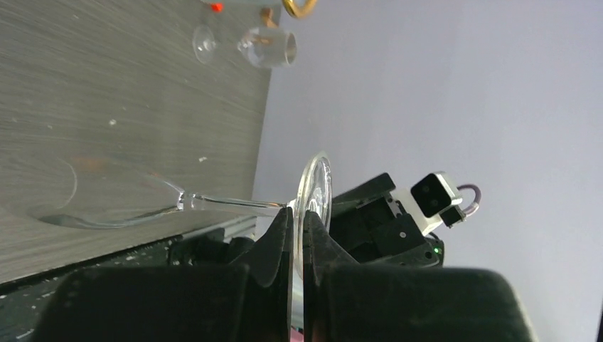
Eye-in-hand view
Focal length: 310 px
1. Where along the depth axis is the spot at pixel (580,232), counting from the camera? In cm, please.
74.0 centimeters
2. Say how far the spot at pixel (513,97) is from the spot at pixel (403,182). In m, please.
0.345 meters
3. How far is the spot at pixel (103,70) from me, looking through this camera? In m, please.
0.396 meters
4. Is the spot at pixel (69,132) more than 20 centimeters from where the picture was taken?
yep
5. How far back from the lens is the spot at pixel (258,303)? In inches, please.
1.8 inches
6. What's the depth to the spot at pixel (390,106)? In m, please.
0.849 meters
